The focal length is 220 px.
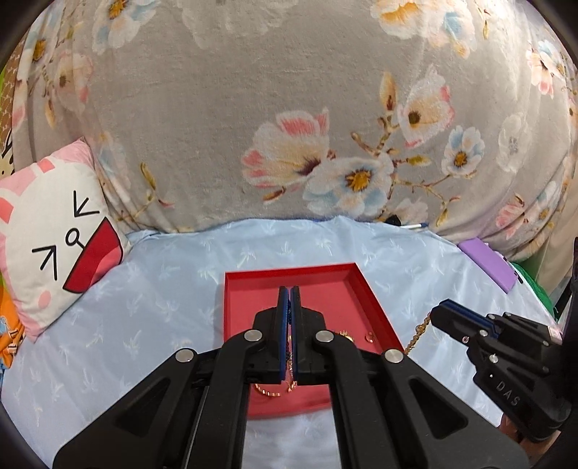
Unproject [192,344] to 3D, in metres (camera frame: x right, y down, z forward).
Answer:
(-0.150, 0.171, 0.291)

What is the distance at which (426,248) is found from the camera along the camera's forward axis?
491 mm

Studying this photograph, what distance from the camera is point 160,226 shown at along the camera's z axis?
0.503 metres

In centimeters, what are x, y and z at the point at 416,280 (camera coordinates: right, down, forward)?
(28.0, 10.1, 42.5)

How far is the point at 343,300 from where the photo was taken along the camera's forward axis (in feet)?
1.285

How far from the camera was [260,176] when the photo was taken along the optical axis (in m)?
0.460

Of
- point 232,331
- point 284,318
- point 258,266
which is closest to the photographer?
point 284,318

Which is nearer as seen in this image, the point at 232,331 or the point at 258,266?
the point at 232,331

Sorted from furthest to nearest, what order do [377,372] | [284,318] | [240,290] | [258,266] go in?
[258,266] → [240,290] → [284,318] → [377,372]

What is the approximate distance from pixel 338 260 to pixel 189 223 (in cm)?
36.5

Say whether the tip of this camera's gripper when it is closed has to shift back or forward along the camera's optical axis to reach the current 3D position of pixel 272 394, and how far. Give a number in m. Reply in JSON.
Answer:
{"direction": "forward", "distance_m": 0.108}

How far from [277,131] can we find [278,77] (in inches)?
4.19

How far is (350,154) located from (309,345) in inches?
17.25

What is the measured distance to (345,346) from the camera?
0.070 m

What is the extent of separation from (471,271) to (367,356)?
645 millimetres

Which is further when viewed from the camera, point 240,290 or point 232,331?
point 240,290

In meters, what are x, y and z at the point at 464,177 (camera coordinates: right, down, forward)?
(0.503, -0.164, 0.479)

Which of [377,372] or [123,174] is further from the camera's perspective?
[123,174]

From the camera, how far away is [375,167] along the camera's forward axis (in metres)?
0.465

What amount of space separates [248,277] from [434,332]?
0.365 m

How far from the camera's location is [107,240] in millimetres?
367

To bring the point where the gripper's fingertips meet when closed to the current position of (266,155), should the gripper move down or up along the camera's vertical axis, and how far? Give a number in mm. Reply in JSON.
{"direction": "up", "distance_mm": 194}

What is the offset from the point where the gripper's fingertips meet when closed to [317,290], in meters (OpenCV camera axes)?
(0.054, 0.071, 0.279)

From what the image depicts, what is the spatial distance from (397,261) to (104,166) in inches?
29.08

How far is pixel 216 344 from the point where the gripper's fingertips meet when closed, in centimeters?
24.2

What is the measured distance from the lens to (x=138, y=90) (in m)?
0.281

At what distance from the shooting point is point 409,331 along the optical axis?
1.088ft
